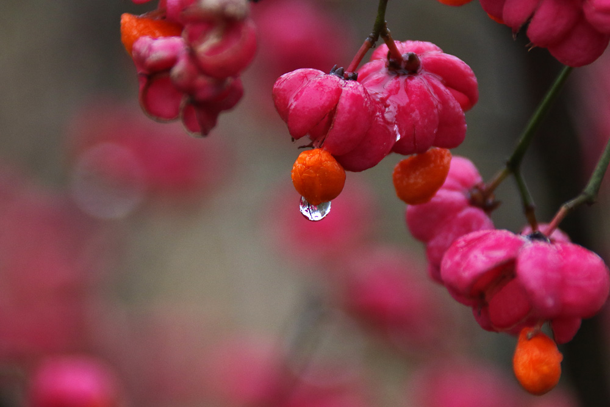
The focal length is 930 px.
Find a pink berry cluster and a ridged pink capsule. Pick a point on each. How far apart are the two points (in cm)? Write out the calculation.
Pink berry cluster: pixel (379, 105), depth ≈ 8.1 cm
Ridged pink capsule: pixel (448, 214), depth ≈ 9.6 cm
Difference in the image plane ≈ 1.3 cm
Depth difference = 9.6 − 8.1 = 1.5 cm
Straight-line distance = √(difference in the image plane² + depth difference²) = √(1.3² + 1.5²) = 2.0 cm
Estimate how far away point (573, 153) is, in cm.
14.2
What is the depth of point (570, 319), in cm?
8.4
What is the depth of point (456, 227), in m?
0.096
